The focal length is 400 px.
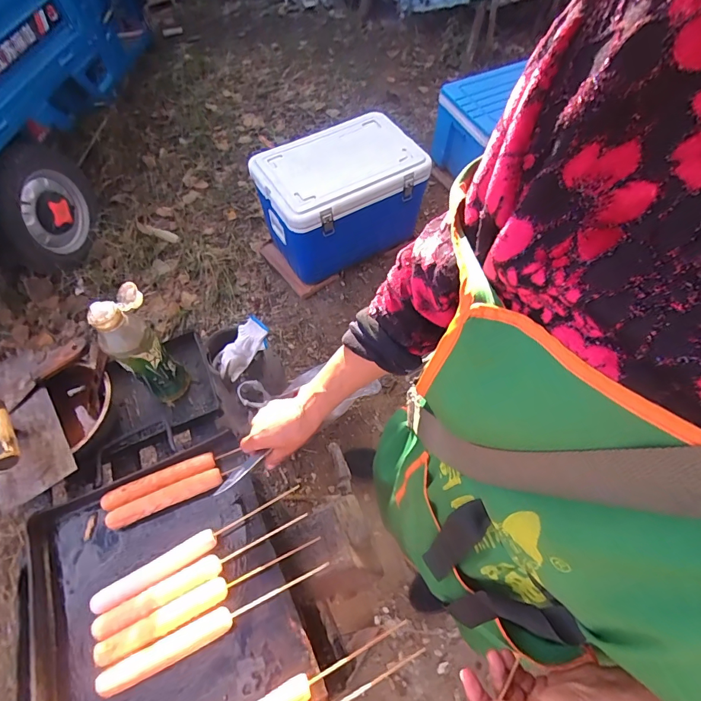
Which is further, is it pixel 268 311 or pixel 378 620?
pixel 268 311

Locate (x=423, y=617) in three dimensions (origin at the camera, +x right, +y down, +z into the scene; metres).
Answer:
(0.200, 0.729, 1.096)

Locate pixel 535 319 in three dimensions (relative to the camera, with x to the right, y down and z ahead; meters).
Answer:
(0.108, -0.018, 0.234)

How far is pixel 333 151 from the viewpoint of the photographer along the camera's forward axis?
140.9 centimetres

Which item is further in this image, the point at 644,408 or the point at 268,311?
the point at 268,311

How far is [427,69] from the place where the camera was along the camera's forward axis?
2.299 m

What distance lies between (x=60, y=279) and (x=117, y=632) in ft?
5.034

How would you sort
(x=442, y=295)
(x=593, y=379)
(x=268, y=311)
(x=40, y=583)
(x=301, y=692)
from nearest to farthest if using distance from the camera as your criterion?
(x=593, y=379), (x=442, y=295), (x=301, y=692), (x=40, y=583), (x=268, y=311)

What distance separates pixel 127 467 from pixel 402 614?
34.11 inches

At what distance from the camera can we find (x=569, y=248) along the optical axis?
0.193 metres

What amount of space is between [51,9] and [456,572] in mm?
2141

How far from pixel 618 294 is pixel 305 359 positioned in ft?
4.476

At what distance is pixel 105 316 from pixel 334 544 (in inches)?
17.66

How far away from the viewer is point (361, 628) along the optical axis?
108.5cm

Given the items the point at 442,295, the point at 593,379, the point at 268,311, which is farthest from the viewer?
the point at 268,311

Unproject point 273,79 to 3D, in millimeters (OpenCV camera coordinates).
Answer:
(-456, -1612, 2381)

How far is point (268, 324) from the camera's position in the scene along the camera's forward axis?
1550mm

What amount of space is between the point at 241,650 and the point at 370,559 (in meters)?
0.202

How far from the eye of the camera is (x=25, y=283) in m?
1.550

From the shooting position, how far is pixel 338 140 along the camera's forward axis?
1435 millimetres

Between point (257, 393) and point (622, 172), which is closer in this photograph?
point (622, 172)

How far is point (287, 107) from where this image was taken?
2188 mm

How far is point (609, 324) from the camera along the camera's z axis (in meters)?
0.178
